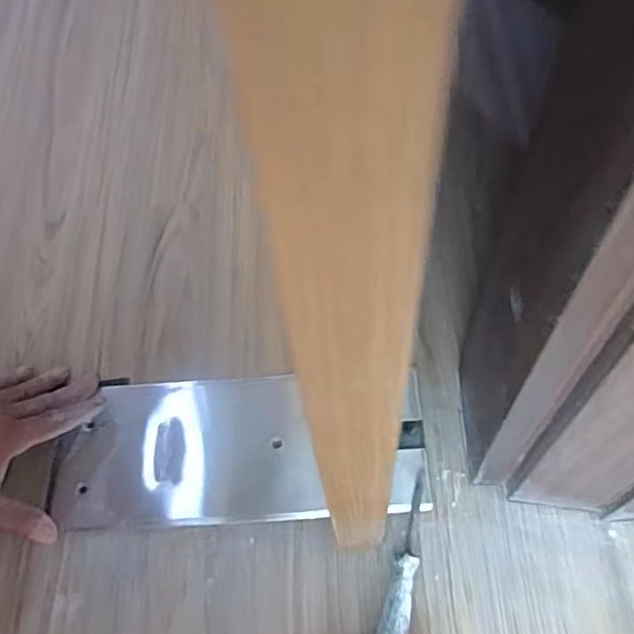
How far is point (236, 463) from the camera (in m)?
0.574
